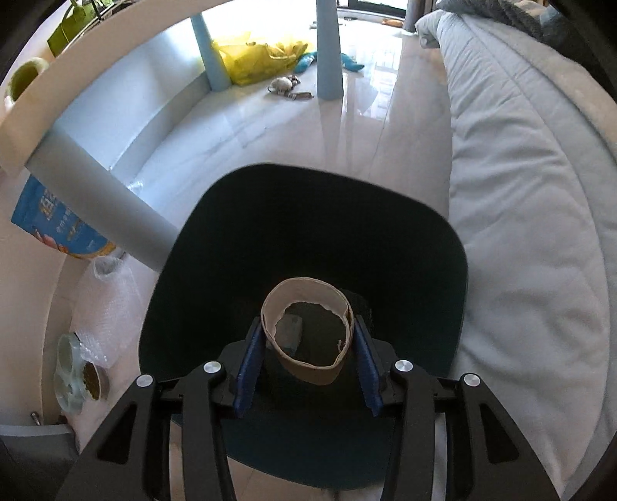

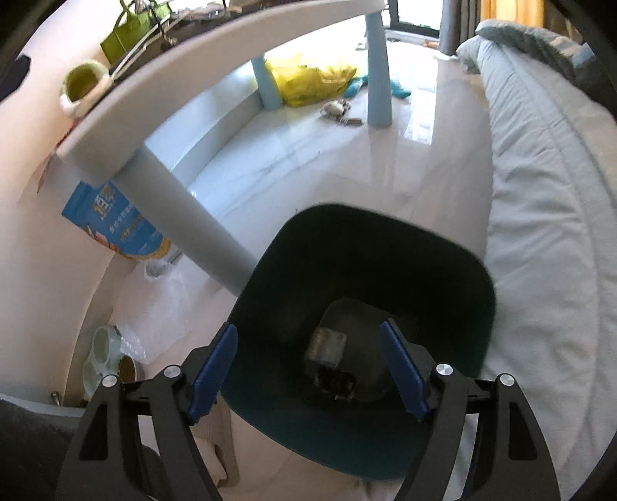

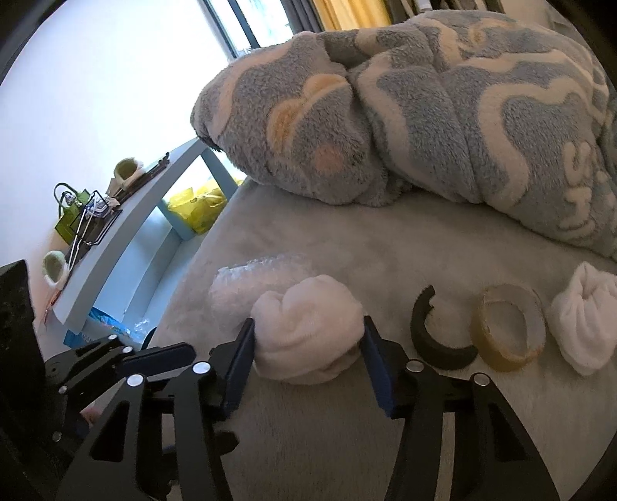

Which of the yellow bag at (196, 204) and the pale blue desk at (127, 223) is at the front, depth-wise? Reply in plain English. Comparing the yellow bag at (196, 204) and the pale blue desk at (127, 223), the smaller distance from the camera belongs to the pale blue desk.
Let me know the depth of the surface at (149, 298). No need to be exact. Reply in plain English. Seen from the camera, the surface at (149, 298) lies at a depth of 96 cm.
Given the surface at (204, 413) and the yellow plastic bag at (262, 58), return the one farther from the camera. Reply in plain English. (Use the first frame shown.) In terms of distance to the camera, between the surface at (204, 413) and the yellow plastic bag at (262, 58) the larger belongs to the yellow plastic bag at (262, 58).
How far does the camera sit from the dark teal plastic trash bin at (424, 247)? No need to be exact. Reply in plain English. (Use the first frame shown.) From where the picture was taken, the dark teal plastic trash bin at (424, 247) is about 18 cm away.
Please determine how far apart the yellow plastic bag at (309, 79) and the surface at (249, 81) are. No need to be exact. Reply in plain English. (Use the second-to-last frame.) The real-world distance between the yellow plastic bag at (309, 79) and the surface at (249, 81) is approximately 24 cm.
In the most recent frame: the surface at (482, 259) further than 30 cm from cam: no
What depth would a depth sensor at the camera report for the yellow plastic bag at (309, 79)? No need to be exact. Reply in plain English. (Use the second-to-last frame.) The range from the camera to the yellow plastic bag at (309, 79) is 71 cm.
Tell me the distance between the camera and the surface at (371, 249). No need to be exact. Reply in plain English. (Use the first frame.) The depth of the surface at (371, 249) is 25 cm.
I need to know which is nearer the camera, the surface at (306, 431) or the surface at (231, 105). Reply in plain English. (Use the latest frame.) Of the two, the surface at (306, 431) and the surface at (231, 105), the one nearest the camera is the surface at (306, 431).
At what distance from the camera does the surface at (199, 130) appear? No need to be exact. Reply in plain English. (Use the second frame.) The camera is separated from the surface at (199, 130) by 67 cm.
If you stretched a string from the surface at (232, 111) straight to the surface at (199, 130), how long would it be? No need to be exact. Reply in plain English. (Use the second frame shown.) The actual distance between the surface at (232, 111) and the surface at (199, 130) is close to 16 cm.
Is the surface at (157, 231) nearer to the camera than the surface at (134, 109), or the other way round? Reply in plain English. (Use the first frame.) The surface at (134, 109) and the surface at (157, 231) differ in depth, and the closer of them is the surface at (157, 231).
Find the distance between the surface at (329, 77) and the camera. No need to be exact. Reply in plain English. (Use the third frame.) Judging by eye, the surface at (329, 77) is 13 cm from the camera.
